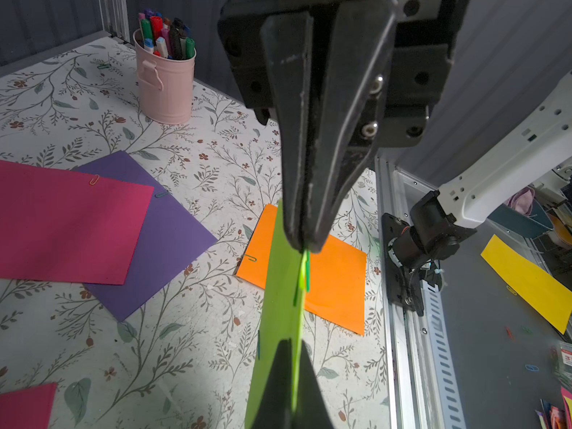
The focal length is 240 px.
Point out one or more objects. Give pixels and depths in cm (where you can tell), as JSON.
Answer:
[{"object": "magenta", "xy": [51, 225], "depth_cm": 30.2}, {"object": "green paperclip", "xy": [305, 274]}]

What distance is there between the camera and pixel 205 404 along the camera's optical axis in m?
0.26

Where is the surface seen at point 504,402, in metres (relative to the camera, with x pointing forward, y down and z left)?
(0.391, 0.287, -0.356)

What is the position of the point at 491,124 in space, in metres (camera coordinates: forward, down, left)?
(0.576, -0.203, -0.495)

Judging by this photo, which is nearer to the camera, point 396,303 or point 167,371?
point 167,371

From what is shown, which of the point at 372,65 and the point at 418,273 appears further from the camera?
the point at 418,273

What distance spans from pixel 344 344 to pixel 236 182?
307mm

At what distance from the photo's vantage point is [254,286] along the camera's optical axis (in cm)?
35.2

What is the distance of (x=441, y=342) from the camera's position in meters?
0.41

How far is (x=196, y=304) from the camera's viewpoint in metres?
0.31

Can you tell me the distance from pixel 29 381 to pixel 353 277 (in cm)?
40.5

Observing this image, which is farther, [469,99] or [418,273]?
[469,99]

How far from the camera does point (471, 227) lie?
37.6cm

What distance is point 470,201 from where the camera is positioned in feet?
1.16

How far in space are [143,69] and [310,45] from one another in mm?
414

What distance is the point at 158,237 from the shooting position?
342 mm

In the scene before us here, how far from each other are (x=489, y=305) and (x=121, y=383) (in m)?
0.65

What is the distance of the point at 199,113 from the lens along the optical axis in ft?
1.71
